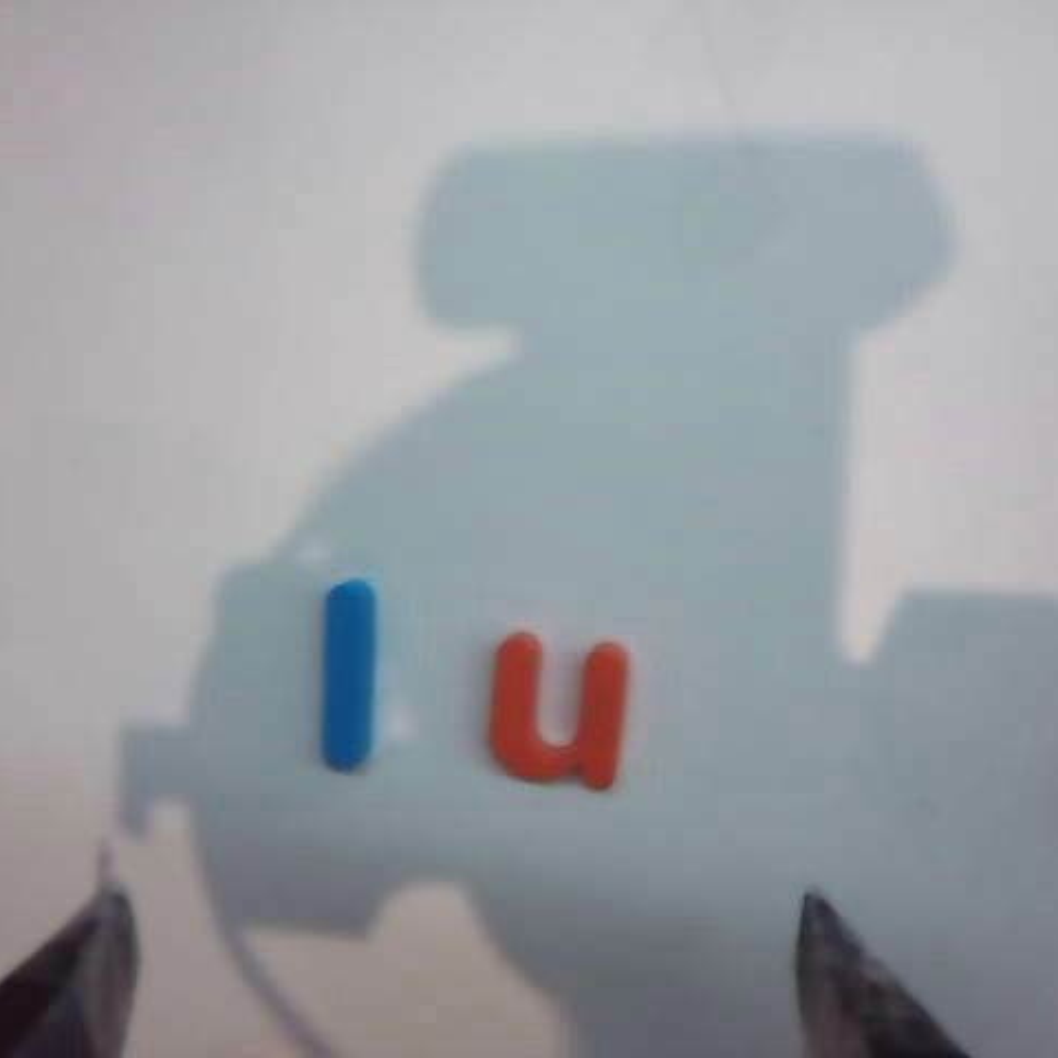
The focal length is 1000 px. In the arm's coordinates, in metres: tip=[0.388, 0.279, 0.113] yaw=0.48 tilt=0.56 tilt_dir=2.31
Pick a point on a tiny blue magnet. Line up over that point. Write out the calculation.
Tiny blue magnet: pixel (349, 651)
Going straight down, the gripper lands at: (574, 749)
Error right in the picture ≈ -0.037 m
Error up in the picture ≈ 0.016 m
Picture right, in the arm's axes = (cos(yaw), sin(yaw)) = (cos(0.48), sin(0.48)) = (0.887, 0.462)
Picture up, in the arm's axes = (-sin(yaw), cos(yaw)) = (-0.462, 0.887)
Move = error right × picture right + error up × picture up = -0.037 × (0.887, 0.462) + 0.016 × (-0.462, 0.887) = (-0.040, -0.003) m
New position = tip + move = (0.388, 0.279) + (-0.040, -0.003) = (0.348, 0.276) m
Distance to move = √((-0.040)² + (-0.003)²) = 0.040 m
Lined up before moving (within 0.02 m)? 0.040 ≥ 0.02, so no
